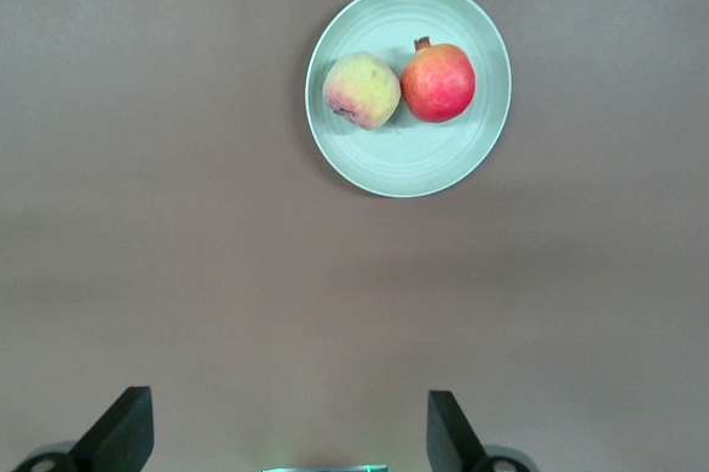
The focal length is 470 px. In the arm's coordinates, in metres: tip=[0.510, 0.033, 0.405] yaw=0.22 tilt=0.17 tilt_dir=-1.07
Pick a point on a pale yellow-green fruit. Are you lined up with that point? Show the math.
Pale yellow-green fruit: pixel (361, 88)
Spot straight below the gripper: (296, 187)
Offset right in the picture ≈ 0.067 m
Offset up in the picture ≈ 0.110 m
Picture right, in the arm's axes = (cos(yaw), sin(yaw)) = (cos(0.22), sin(0.22)) = (0.976, 0.218)
Picture up, in the arm's axes = (-sin(yaw), cos(yaw)) = (-0.218, 0.976)
Move = offset right × picture right + offset up × picture up = 0.067 × (0.976, 0.218) + 0.110 × (-0.218, 0.976) = (0.041, 0.122) m
Target = tip + move = (0.510, 0.033) + (0.041, 0.122) = (0.551, 0.155) m
Distance to move = √(0.041² + 0.122²) = 0.129 m
Lined up (within 0.02 m)? 0.129 ≥ 0.02, so no
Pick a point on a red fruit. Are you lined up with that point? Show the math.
Red fruit: pixel (438, 78)
Spot straight below the gripper: (296, 187)
Offset right in the picture ≈ 0.143 m
Offset up in the picture ≈ 0.120 m
Picture right, in the arm's axes = (cos(yaw), sin(yaw)) = (cos(0.22), sin(0.22)) = (0.976, 0.218)
Picture up, in the arm's axes = (-sin(yaw), cos(yaw)) = (-0.218, 0.976)
Move = offset right × picture right + offset up × picture up = 0.143 × (0.976, 0.218) + 0.120 × (-0.218, 0.976) = (0.113, 0.148) m
Target = tip + move = (0.510, 0.033) + (0.113, 0.148) = (0.623, 0.181) m
Distance to move = √(0.113² + 0.148²) = 0.186 m
Lined up (within 0.02 m)? 0.186 ≥ 0.02, so no
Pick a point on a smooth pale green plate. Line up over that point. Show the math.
Smooth pale green plate: pixel (409, 156)
Spot straight below the gripper: (296, 187)
Offset right in the picture ≈ 0.132 m
Offset up in the picture ≈ 0.035 m
Picture right, in the arm's axes = (cos(yaw), sin(yaw)) = (cos(0.22), sin(0.22)) = (0.976, 0.218)
Picture up, in the arm's axes = (-sin(yaw), cos(yaw)) = (-0.218, 0.976)
Move = offset right × picture right + offset up × picture up = 0.132 × (0.976, 0.218) + 0.035 × (-0.218, 0.976) = (0.121, 0.063) m
Target = tip + move = (0.510, 0.033) + (0.121, 0.063) = (0.631, 0.096) m
Distance to move = √(0.121² + 0.063²) = 0.136 m
Lined up already (within 0.02 m)? 0.136 ≥ 0.02, so no
